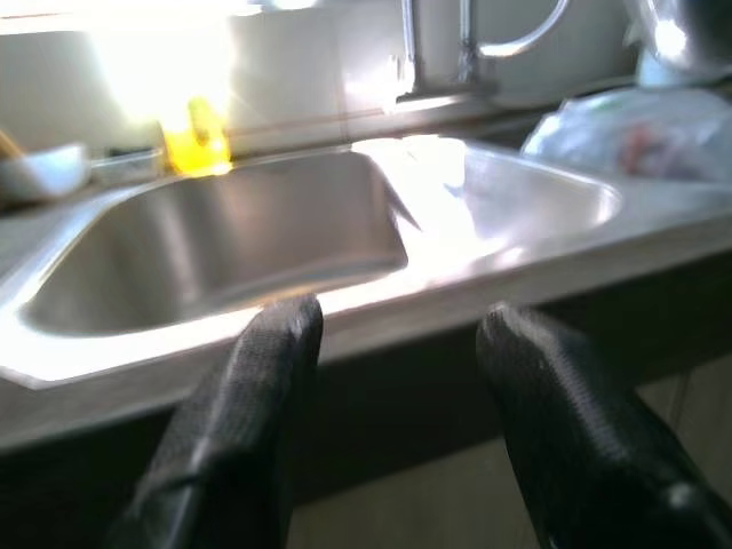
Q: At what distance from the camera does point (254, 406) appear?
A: 6.2 cm.
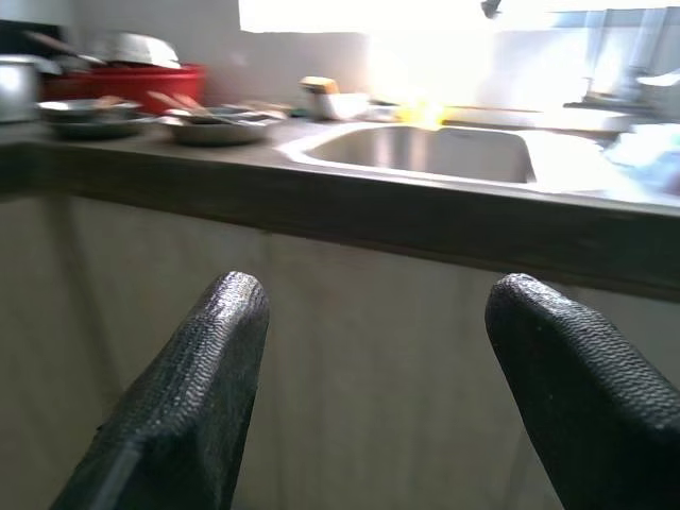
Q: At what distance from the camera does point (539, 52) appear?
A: 83.8 cm.
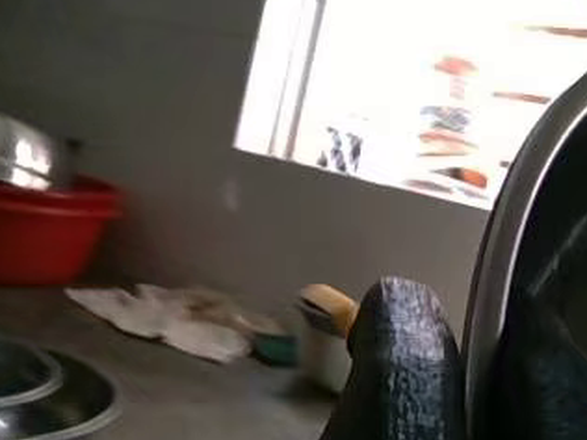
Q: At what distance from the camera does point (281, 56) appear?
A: 91.9 cm.
